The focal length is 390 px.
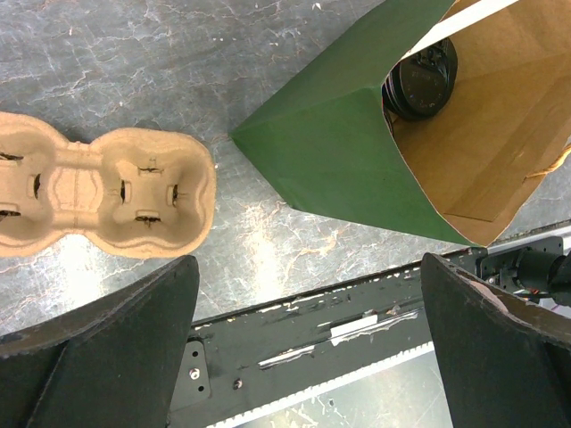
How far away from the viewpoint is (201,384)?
420mm

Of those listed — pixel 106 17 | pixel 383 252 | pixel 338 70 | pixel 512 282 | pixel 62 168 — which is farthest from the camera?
pixel 512 282

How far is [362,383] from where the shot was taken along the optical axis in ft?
1.649

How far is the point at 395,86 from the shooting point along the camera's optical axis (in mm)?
354

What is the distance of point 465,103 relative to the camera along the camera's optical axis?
0.351 meters

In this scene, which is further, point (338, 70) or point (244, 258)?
point (244, 258)

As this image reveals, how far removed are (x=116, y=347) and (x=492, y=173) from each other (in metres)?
0.250

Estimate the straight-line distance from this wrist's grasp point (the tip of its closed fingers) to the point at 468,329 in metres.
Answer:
0.065

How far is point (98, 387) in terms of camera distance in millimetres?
82

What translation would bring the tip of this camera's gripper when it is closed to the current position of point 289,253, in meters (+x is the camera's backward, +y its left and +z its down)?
(-0.305, 0.004, 0.028)

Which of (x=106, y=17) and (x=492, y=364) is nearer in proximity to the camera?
(x=492, y=364)

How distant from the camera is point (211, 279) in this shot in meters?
0.424

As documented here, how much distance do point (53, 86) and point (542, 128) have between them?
1.318ft

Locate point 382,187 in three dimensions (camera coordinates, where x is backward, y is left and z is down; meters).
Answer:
(-0.223, -0.057, -0.015)

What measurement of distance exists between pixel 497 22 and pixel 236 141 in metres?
0.267

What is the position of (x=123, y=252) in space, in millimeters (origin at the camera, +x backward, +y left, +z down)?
(-320, 130, 31)

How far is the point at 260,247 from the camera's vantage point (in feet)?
1.448

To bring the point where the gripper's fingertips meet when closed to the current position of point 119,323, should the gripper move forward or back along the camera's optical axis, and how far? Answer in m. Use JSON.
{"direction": "back", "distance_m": 0.058}

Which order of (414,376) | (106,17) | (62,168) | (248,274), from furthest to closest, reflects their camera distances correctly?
1. (414,376)
2. (248,274)
3. (106,17)
4. (62,168)

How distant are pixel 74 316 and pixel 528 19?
0.371 metres

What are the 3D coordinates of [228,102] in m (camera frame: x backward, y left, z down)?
(-0.415, 0.060, -0.118)

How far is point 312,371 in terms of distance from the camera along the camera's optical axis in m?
0.473

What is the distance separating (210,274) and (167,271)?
0.305 m

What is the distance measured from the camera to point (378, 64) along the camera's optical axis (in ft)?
0.628

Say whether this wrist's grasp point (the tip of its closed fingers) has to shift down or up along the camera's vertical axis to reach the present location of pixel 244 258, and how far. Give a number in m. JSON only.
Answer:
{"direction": "down", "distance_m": 0.030}

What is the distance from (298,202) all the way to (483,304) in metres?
0.313

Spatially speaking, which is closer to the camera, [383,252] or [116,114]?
[116,114]
